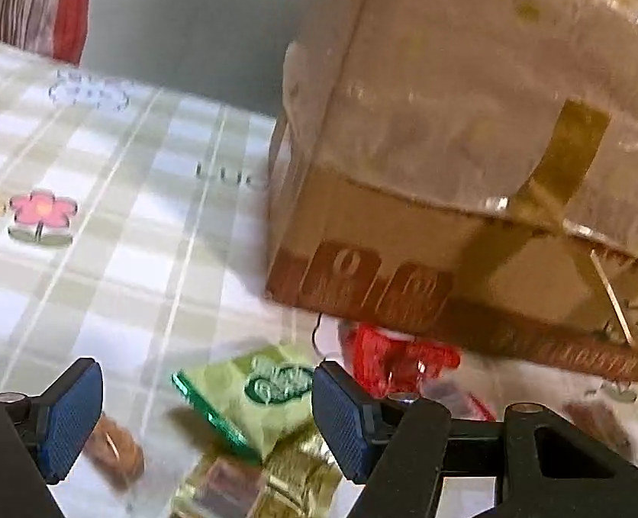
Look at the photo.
Pick the farther one: the spot at (196, 67) or the spot at (323, 314). Answer: The spot at (196, 67), it's more distant.
How much deeper does the spot at (230, 91) sit in the image than the spot at (105, 223)? Answer: by 1145 mm
How far does the camera sit from the spot at (623, 236)? Answer: Estimated at 285 mm.
Distance from the spot at (196, 67) to the spot at (405, 307)? Answer: Just about 1181 mm.
Is it more than 600 mm from the camera to the spot at (405, 307)? Answer: no
